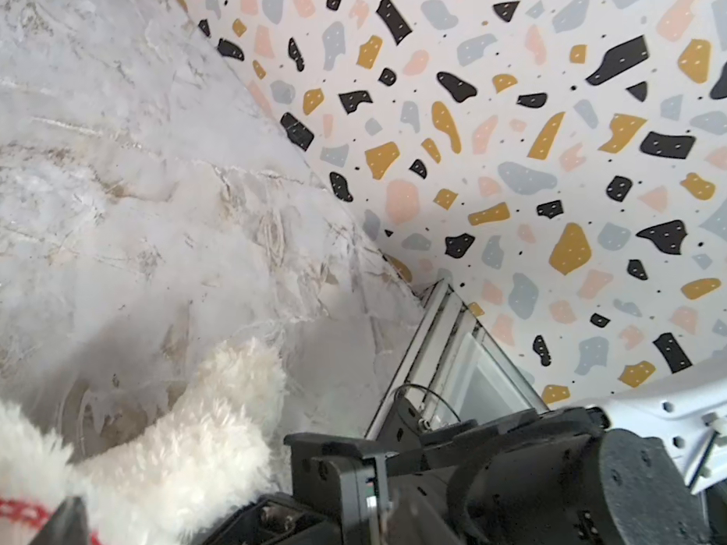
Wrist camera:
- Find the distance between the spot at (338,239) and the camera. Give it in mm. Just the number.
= 665
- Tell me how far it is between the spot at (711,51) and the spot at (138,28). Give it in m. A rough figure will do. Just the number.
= 0.60
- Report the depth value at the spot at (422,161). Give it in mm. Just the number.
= 731
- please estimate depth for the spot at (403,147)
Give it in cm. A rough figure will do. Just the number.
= 73
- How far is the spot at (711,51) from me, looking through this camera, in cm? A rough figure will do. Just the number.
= 61
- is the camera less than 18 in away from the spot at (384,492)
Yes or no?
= Yes
